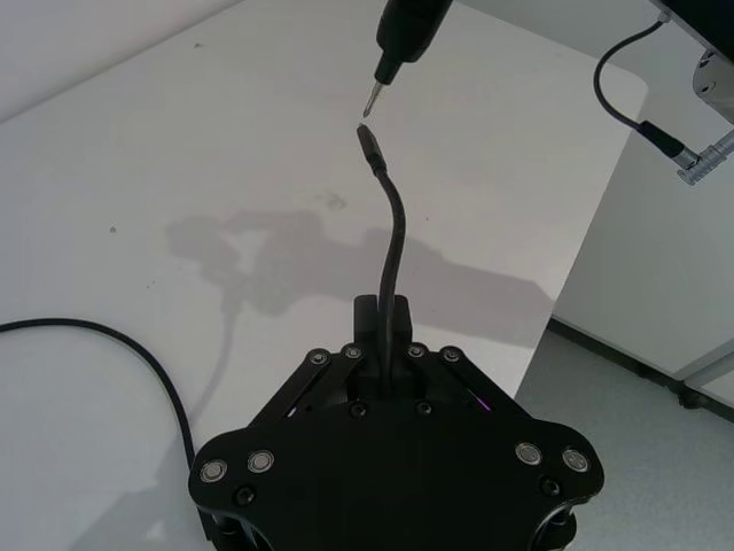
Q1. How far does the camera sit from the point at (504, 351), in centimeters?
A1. ~33.8 cm

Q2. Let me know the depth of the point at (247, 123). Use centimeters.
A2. ~45.3 cm

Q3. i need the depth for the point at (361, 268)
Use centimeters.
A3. ~36.7 cm

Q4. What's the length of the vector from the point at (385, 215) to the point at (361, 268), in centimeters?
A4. ~6.4 cm

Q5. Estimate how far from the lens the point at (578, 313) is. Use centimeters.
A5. ~117.9 cm

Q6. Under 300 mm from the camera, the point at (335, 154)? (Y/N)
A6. N

